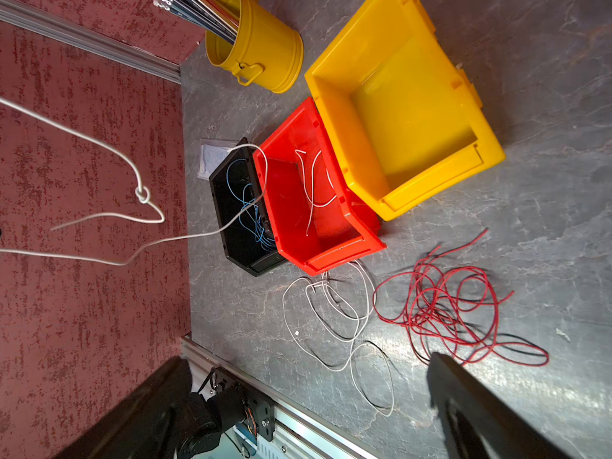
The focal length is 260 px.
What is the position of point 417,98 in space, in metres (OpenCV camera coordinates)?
(0.125, -0.138, 0.288)

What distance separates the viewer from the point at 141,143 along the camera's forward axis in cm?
69.3

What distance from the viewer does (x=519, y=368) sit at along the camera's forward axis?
0.794 feet

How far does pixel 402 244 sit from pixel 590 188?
0.523 feet

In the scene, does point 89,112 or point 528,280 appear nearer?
point 528,280

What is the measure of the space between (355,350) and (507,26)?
0.36 m

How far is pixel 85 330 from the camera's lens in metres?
0.60

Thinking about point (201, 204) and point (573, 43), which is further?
point (201, 204)

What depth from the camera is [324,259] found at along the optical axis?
0.34 m

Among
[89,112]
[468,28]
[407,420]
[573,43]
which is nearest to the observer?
[573,43]

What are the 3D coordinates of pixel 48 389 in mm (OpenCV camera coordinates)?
(-550, 319, 554)

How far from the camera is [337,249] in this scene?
320 mm

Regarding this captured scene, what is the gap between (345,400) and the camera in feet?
1.23

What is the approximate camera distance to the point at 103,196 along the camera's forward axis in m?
0.63

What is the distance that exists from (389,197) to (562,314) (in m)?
0.17

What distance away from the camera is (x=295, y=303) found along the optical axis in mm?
435

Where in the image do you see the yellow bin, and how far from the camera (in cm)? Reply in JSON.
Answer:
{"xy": [419, 115], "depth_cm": 28.8}

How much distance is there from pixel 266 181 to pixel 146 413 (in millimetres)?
300
